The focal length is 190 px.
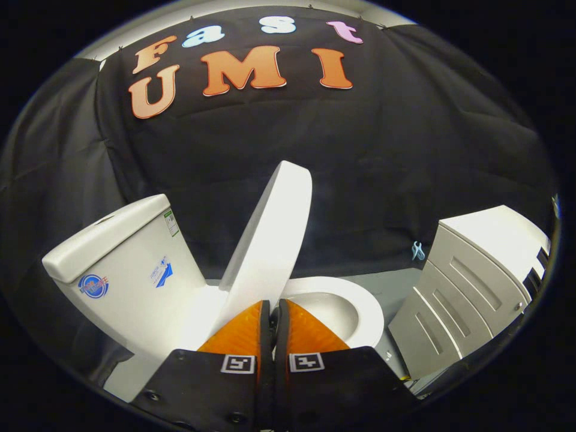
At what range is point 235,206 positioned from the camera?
3.537 feet

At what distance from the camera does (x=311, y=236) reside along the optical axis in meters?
1.180

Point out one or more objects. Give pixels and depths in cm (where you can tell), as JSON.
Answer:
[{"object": "white cabinet", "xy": [477, 281]}, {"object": "cistern", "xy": [123, 270], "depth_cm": 25.4}, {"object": "bowl", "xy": [330, 309]}, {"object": "seat ring", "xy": [362, 309]}, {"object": "toilet lid", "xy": [270, 239]}]

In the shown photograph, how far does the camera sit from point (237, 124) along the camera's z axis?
2.846 feet

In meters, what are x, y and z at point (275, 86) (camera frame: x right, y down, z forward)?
(-0.046, -0.764, 0.775)

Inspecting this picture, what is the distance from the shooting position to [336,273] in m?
1.277

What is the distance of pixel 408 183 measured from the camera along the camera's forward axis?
1039 millimetres

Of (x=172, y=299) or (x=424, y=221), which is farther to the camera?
(x=424, y=221)

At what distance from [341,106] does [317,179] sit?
0.498m

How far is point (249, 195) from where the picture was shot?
1.049m

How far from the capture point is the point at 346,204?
1098 millimetres

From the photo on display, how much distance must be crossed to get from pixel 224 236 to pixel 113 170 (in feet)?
3.027

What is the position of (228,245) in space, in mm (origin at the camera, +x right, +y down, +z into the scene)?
(-383, 220, 1195)

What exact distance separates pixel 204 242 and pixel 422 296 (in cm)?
125.1

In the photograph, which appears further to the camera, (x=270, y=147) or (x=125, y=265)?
(x=270, y=147)

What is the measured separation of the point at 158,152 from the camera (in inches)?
35.37

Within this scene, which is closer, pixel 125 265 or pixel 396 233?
pixel 125 265

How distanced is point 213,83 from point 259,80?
247mm
